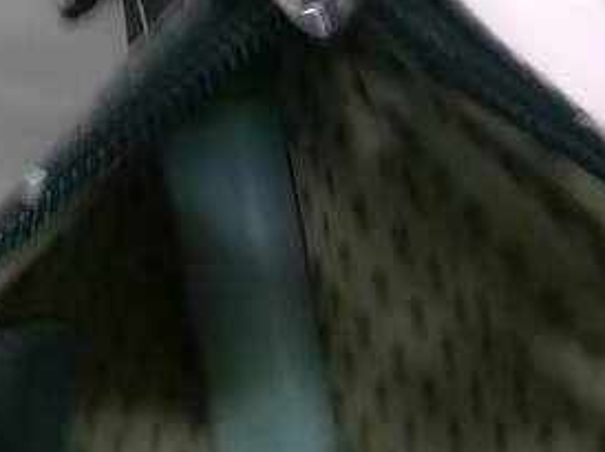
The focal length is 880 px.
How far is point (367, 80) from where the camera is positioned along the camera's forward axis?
92mm

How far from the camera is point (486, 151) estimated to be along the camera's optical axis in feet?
0.294

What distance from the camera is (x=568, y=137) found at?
83 mm

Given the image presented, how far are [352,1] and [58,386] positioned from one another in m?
0.050

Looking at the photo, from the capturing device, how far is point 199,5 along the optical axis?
3.41 inches

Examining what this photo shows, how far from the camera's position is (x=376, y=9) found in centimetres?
8.3

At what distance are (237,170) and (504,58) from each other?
3.7cm

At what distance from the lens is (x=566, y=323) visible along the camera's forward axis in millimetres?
95

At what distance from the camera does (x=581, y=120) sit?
8.4 centimetres

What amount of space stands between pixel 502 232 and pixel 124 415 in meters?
0.050

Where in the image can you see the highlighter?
(252, 314)

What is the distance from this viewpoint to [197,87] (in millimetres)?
85

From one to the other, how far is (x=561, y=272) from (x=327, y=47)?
3.4 centimetres

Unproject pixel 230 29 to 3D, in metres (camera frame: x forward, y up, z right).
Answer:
(0.086, 0.019, -0.007)

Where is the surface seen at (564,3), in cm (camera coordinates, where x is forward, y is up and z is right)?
(36.4, 9.2, 10.7)
